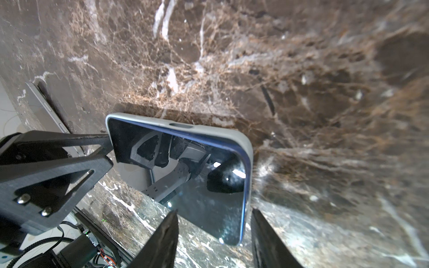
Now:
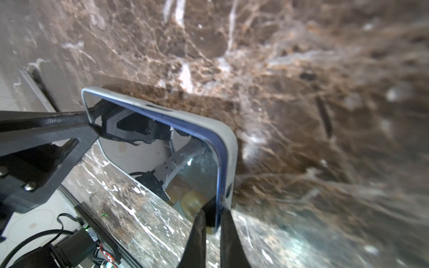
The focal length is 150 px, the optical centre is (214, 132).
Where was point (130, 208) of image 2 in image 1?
[129, 204]
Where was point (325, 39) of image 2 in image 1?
[261, 46]
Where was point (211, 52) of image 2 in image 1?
[189, 58]
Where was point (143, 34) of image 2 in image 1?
[138, 47]
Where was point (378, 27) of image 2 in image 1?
[288, 37]
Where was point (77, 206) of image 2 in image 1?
[77, 213]
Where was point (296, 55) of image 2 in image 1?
[245, 57]
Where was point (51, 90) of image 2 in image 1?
[55, 99]
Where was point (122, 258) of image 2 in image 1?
[122, 262]
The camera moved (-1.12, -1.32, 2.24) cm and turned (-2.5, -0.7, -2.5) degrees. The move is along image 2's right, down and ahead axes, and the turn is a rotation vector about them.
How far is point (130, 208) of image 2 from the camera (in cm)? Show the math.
Same point in image 1: (129, 204)
Lens distortion: small, but non-square pixels can throw off triangulation
Depth by eye ≈ 21.0 cm
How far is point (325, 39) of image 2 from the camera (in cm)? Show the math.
Same point in image 1: (261, 46)
Lens distortion: small, but non-square pixels can throw off triangulation
Depth by eye ≈ 5.0 cm
